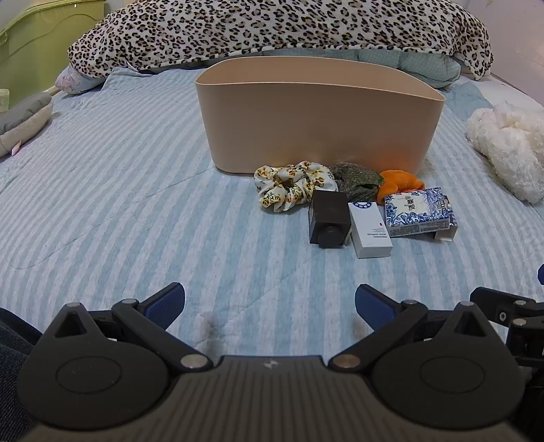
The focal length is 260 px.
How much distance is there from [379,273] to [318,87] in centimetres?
17.9

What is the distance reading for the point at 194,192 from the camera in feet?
0.942

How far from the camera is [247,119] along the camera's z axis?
25.1cm

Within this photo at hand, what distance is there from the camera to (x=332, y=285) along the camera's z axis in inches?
8.08

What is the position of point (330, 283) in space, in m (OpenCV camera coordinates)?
(0.048, 0.052, 0.207)

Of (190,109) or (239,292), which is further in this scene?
(190,109)

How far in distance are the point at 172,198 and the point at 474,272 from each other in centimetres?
34.0

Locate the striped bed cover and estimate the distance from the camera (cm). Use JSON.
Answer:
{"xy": [114, 190], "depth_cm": 29.1}

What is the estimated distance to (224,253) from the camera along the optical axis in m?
0.226

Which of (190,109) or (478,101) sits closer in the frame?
(190,109)

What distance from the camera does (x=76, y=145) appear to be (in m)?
0.381

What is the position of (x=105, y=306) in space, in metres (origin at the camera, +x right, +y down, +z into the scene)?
(-0.146, 0.074, 0.184)

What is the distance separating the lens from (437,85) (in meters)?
0.687

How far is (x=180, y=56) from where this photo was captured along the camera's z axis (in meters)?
0.682

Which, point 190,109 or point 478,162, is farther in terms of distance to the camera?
point 190,109

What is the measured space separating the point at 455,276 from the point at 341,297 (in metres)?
0.124

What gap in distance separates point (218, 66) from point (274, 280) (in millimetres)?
320

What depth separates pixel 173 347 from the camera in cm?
6.4
